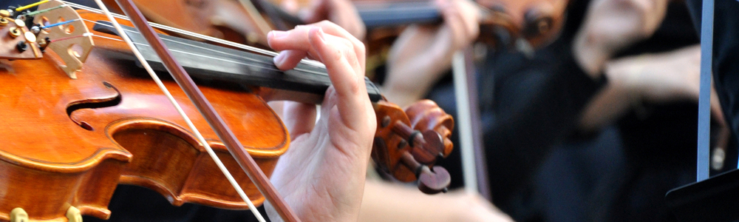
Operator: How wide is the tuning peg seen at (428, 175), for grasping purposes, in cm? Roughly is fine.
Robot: 3 centimeters
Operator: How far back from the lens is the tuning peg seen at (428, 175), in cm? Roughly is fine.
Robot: 84 centimeters
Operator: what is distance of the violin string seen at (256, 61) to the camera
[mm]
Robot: 810 millimeters
